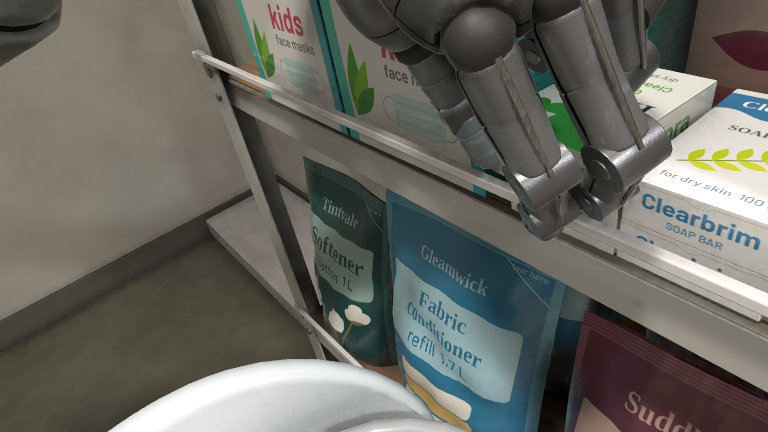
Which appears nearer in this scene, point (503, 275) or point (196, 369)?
point (503, 275)

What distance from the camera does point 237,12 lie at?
59.48 inches

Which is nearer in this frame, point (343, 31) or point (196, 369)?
point (343, 31)

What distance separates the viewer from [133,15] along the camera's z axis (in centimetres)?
145.9

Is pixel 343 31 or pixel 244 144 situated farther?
pixel 244 144

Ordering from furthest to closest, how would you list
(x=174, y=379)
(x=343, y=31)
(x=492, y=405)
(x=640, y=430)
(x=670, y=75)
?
(x=174, y=379)
(x=492, y=405)
(x=640, y=430)
(x=343, y=31)
(x=670, y=75)

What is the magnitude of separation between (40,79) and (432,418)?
1471mm

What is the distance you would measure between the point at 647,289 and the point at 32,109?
1605mm

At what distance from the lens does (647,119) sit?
0.520 feet

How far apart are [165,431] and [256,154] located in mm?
397

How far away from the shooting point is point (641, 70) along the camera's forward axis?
176mm

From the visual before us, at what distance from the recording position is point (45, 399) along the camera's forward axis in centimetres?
138.3

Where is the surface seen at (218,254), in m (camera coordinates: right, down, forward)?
(-0.567, 0.132, 1.770)

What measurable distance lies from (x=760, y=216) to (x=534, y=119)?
0.348ft

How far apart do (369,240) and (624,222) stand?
0.379m

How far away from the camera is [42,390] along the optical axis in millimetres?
1411

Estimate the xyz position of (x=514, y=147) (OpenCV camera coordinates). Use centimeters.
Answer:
(4.0, -2.1, 15.8)

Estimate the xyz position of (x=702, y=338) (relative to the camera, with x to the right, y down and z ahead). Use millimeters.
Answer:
(144, 55, 233)

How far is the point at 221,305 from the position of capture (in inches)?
61.47

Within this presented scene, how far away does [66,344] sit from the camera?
5.054ft

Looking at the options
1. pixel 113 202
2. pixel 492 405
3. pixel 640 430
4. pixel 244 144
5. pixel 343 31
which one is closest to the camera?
pixel 343 31

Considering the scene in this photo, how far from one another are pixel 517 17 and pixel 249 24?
0.366m

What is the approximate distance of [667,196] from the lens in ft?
0.703
